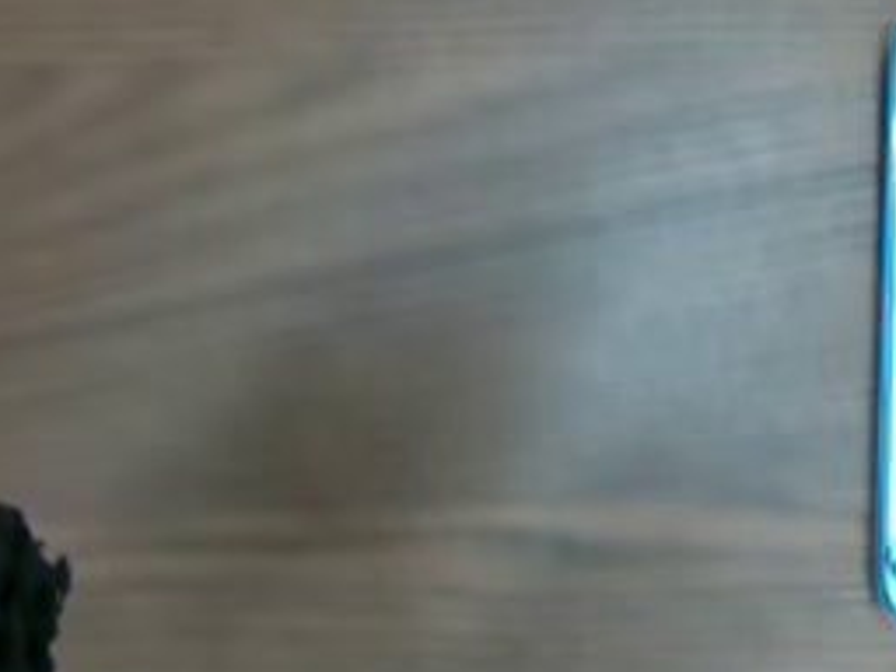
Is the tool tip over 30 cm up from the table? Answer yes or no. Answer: no
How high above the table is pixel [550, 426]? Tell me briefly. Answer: Its height is 0.0 cm.
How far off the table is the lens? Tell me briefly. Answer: It's 30.5 cm up.
